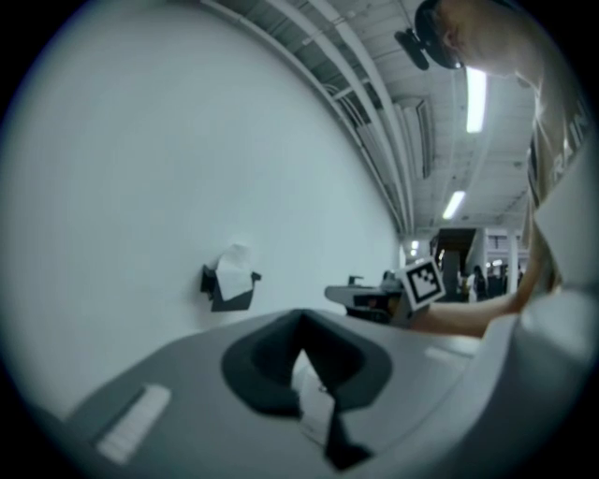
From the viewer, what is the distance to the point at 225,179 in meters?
0.46

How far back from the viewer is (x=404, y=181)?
1751 millimetres

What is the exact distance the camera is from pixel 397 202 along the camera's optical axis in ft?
8.24

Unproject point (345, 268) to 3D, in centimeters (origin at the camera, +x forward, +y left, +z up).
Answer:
(116.6, -39.0, -25.7)

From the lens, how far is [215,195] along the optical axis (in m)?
0.44

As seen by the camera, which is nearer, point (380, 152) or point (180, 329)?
point (180, 329)

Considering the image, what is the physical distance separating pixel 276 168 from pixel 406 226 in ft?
13.91

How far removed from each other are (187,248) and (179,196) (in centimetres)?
16.5

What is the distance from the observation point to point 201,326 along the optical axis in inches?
15.33

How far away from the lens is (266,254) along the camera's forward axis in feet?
1.96

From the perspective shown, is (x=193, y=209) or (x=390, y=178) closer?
(x=193, y=209)

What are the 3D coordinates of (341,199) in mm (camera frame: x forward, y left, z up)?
(1101, -331, 322)

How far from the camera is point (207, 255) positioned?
422mm

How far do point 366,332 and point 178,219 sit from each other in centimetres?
51.6

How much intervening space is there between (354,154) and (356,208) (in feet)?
2.06

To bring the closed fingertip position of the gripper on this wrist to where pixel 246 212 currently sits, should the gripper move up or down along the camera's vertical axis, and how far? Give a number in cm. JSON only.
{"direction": "up", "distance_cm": 15.7}

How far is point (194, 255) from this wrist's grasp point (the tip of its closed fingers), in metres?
0.45

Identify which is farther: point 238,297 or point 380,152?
point 380,152

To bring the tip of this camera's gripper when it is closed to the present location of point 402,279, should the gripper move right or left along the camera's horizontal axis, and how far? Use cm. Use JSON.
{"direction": "right", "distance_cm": 14.1}

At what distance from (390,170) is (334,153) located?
4.134ft

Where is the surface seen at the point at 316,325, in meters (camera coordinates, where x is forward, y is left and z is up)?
(0.086, -0.011, -0.058)

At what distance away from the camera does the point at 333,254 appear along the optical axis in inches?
39.82

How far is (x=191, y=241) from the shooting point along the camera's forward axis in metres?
0.39

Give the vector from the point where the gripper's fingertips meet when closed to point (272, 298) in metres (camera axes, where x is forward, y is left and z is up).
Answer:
(0.510, 0.136, -0.225)

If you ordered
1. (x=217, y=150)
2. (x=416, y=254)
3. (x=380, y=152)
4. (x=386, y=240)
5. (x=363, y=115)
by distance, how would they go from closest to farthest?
(x=217, y=150), (x=363, y=115), (x=380, y=152), (x=386, y=240), (x=416, y=254)

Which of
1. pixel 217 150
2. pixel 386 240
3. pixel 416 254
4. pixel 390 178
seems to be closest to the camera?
pixel 217 150

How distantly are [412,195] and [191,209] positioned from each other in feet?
9.52
